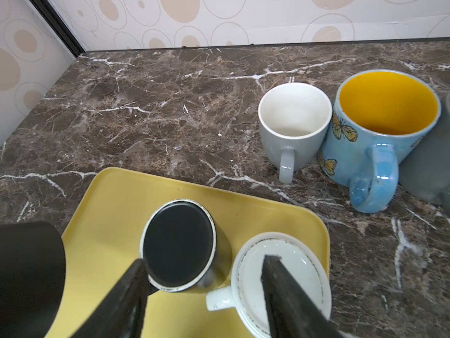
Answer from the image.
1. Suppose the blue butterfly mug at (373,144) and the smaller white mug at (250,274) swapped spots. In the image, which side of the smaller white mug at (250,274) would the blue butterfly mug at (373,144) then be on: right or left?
left
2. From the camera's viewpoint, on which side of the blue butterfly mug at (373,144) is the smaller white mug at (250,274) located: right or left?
left
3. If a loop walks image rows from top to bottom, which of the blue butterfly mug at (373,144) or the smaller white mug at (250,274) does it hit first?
the blue butterfly mug
